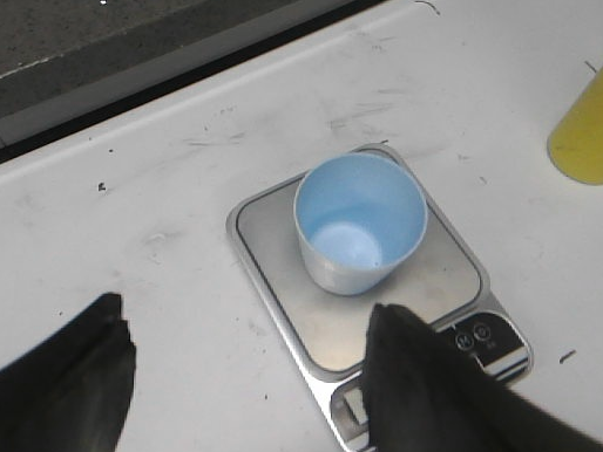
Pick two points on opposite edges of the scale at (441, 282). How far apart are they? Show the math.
Physical size ≈ 14.3 cm
Edges: (287, 343), (463, 243)
Size in pixels = √((463 - 287)² + (343 - 243)²) = 202 px
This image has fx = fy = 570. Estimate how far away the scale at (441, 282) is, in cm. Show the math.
Depth = focal length · physical size / size in pixels = 570 · 14.3 / 202 = 40.4 cm
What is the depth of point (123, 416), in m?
0.115
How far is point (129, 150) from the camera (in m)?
0.489
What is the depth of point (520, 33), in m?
0.539
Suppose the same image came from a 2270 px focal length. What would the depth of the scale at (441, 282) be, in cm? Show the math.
Depth = focal length · physical size / size in pixels = 2270 · 14.3 / 202 = 160.7 cm
